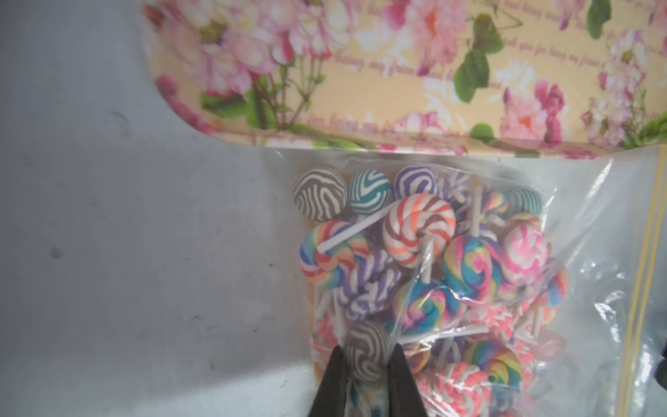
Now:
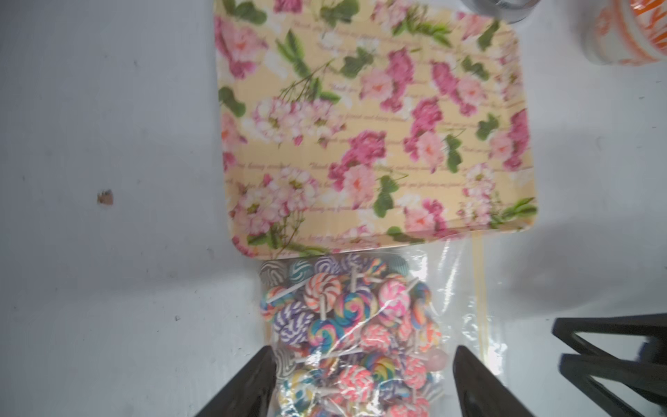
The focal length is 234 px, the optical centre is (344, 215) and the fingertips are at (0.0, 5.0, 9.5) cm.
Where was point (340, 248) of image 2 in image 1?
[395, 145]
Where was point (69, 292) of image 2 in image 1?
out of view
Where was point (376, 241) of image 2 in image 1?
[456, 143]
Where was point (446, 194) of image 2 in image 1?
[573, 78]
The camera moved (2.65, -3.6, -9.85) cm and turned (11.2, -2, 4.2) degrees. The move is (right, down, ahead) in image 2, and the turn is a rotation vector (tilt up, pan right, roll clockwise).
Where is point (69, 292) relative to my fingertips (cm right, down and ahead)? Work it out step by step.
Same point in image 1: out of view, so can't triangulate
Depth ≈ 16.4 cm
Right of the camera ≈ -19.4 cm
Down from the camera ≈ 5.0 cm
From the fingertips = (right, down, depth) − fingertips = (-19.4, 5.0, 16.4) − (0.0, 5.0, 9.5) = (-19.4, 0.0, 6.9) cm
Between the fingers? no
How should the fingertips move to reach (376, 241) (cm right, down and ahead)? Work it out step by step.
Same point in image 1: (456, 143)
Lens distortion: small
Corrected for the turn = (456, 143) rotated by (-11.2, 2, -4.2) degrees = (457, 182)
Parallax in x = 457 − 376 = 81 px
Pixels from centre = 457 − 344 = 113 px
Depth = (focal length × move right − pixels from centre × move ahead) ÷ parallax = (234 × 2.65 − 113 × (-9.85)) ÷ 81 = (620.1 − (-1113.05)) ÷ 81 = 1733.15 ÷ 81 = 21.4 cm
Right of the camera ≈ 2.9 cm
Down from the camera ≈ 2.2 cm
From the fingertips = (right, down, depth) − fingertips = (2.9, 2.2, 21.4) − (0.0, 5.0, 9.5) = (2.9, -2.8, 11.9) cm
Between the fingers? no
